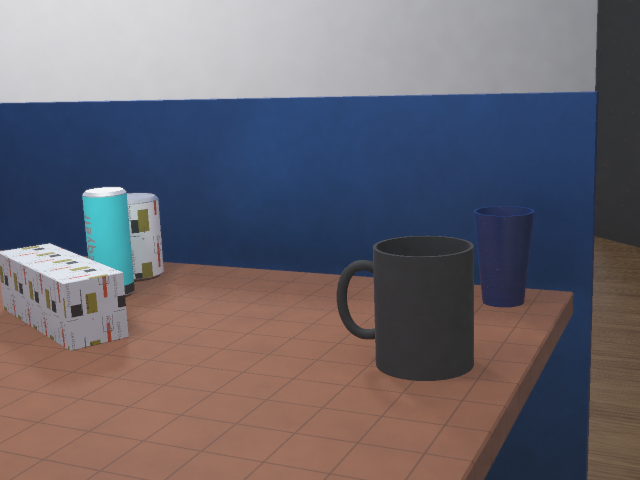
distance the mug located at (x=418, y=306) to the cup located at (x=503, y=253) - 24.1 cm.
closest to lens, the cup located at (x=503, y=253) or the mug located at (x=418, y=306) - The mug.
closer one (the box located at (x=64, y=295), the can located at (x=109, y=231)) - The box.
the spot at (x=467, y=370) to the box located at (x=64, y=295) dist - 40.4 cm.
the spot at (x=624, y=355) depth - 302.3 cm.
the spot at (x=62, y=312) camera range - 87.7 cm.
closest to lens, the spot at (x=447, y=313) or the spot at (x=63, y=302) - The spot at (x=447, y=313).
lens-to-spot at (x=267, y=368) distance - 80.7 cm.
